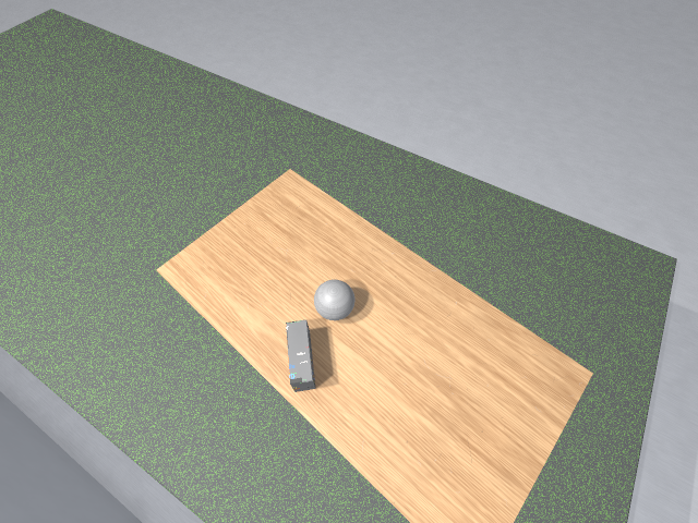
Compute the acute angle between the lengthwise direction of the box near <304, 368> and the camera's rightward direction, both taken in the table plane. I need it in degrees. 81 deg
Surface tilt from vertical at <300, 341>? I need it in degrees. 90 deg
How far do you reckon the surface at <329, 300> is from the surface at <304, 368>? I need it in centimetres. 9 cm
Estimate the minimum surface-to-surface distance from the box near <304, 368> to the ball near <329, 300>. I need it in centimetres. 2 cm
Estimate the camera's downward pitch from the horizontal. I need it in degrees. 58 deg
